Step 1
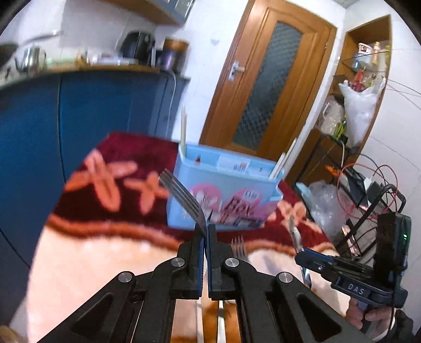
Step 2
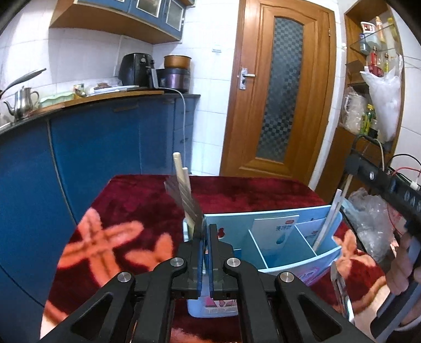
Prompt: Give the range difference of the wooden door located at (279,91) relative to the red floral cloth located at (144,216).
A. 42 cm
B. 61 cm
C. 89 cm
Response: C

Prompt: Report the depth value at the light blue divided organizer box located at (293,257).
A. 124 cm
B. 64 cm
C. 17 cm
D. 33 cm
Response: C

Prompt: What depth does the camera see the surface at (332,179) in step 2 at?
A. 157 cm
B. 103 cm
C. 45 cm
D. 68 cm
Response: B

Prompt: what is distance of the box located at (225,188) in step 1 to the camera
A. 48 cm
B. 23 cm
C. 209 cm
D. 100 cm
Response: B

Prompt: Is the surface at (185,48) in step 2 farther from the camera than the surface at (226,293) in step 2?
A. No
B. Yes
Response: B

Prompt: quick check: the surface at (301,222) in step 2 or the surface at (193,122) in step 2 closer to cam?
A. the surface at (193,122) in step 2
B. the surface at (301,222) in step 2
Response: B

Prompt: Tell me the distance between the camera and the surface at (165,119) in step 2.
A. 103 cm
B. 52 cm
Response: A

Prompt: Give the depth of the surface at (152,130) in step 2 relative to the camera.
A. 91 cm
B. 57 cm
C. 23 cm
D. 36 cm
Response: A

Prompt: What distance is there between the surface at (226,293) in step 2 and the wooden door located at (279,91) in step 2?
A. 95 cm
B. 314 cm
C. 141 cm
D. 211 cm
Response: C

